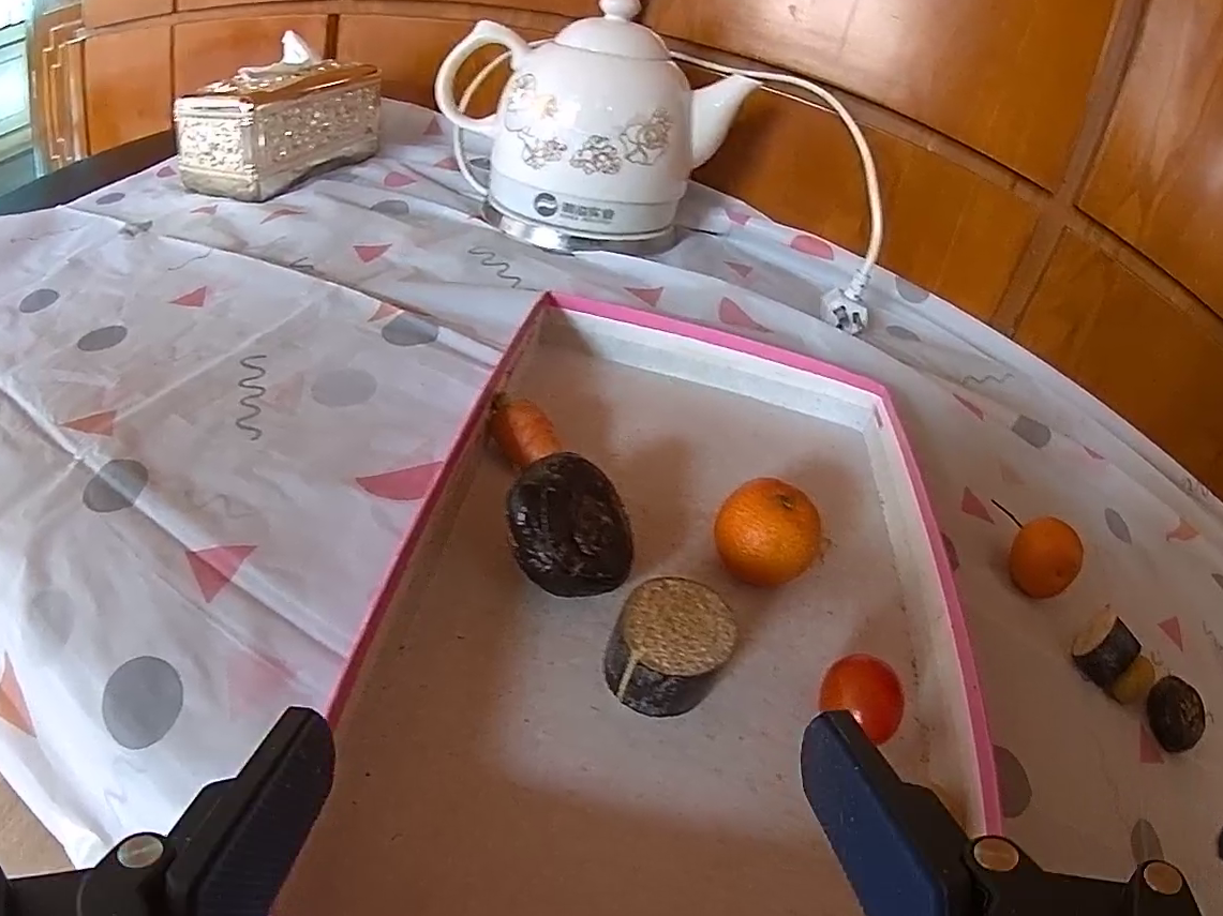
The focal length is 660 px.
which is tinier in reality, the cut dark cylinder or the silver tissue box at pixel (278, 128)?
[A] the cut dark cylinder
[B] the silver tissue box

A

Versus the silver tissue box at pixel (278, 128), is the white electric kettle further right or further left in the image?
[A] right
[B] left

A

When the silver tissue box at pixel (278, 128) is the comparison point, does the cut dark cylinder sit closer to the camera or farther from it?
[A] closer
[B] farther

A

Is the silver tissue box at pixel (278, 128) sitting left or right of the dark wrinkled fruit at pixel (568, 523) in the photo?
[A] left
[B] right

A

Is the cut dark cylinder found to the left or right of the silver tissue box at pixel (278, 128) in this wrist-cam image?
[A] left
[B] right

B

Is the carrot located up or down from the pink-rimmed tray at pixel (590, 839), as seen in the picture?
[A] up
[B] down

A

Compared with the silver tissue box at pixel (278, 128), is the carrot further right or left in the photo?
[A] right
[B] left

A

